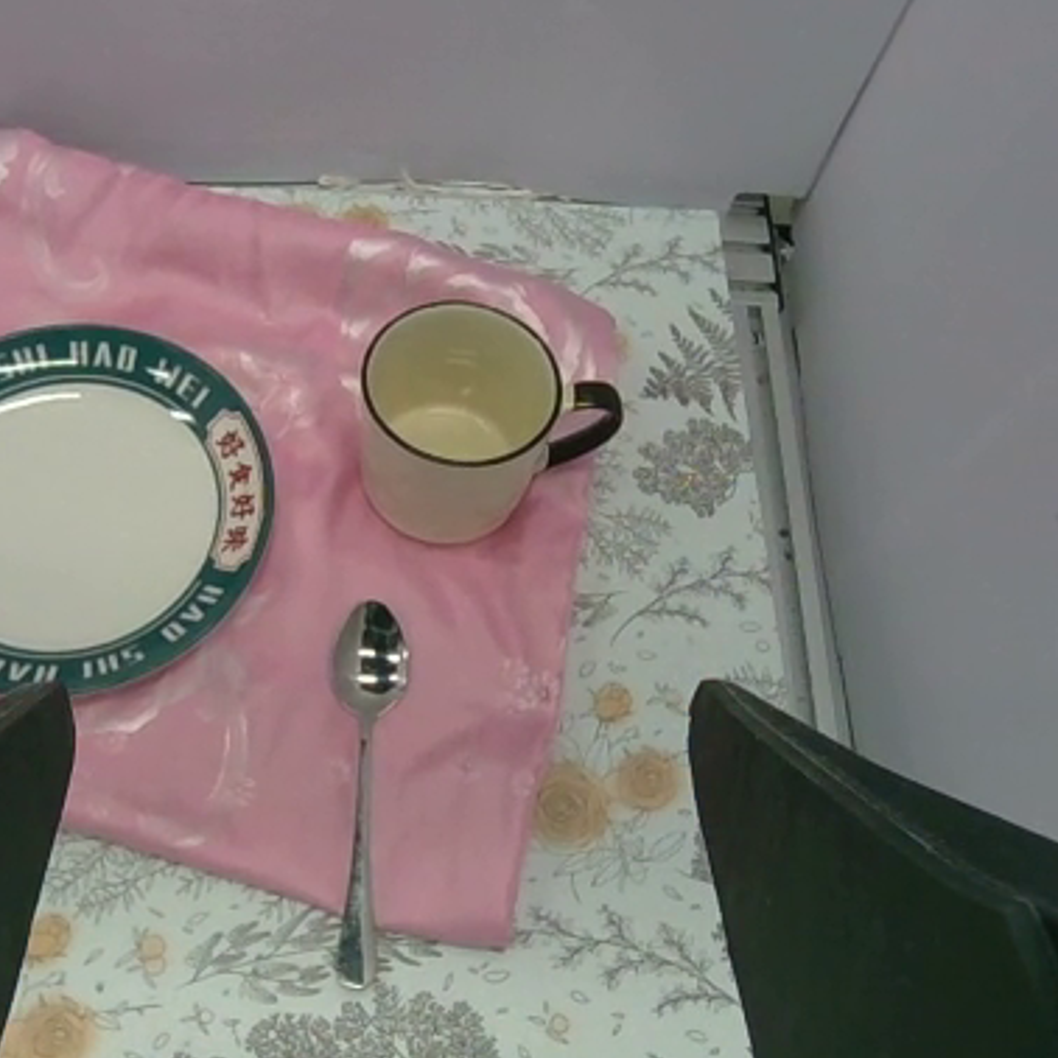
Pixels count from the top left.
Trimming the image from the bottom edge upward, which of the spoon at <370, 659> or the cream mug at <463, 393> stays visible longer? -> The cream mug.
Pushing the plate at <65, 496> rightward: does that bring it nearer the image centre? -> Yes.
